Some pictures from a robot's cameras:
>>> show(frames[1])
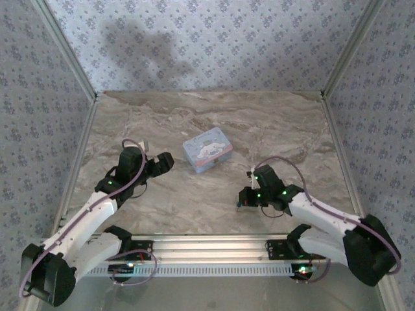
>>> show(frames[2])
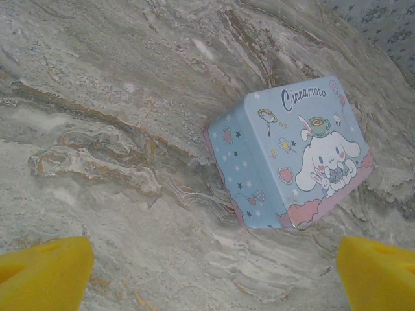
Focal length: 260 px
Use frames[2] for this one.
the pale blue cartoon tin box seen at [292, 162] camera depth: 234mm
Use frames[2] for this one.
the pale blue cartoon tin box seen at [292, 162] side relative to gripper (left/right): Right
